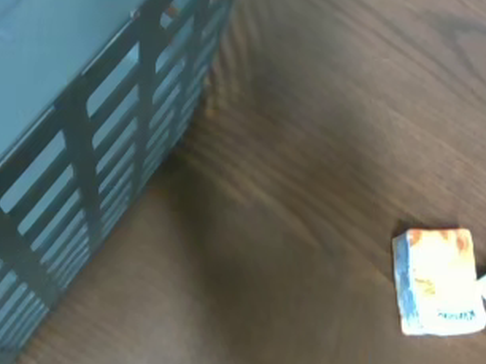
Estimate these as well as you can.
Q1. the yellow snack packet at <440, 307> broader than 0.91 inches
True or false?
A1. true

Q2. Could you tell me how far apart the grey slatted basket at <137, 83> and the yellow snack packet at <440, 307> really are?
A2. 10.4 inches

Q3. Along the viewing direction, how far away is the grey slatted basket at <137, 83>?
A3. 7.1 inches

